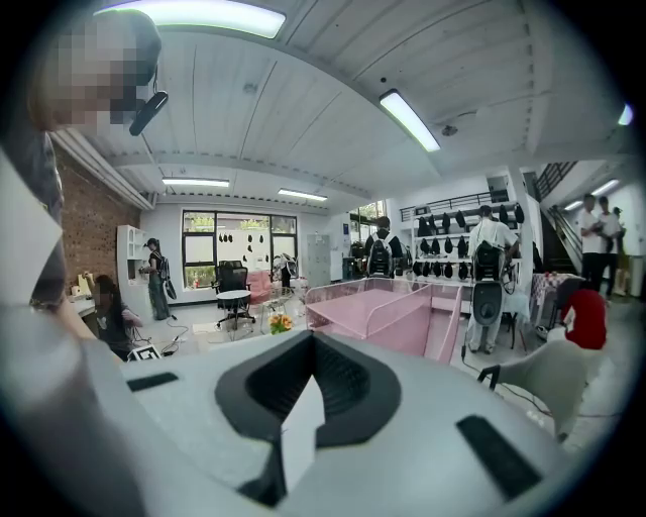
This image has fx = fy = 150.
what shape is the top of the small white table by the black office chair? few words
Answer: round, like a disc
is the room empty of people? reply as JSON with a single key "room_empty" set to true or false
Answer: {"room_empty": false}
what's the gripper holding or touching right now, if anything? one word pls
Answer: Nothing
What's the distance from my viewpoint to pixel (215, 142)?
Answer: Approximately 1.66 meters.
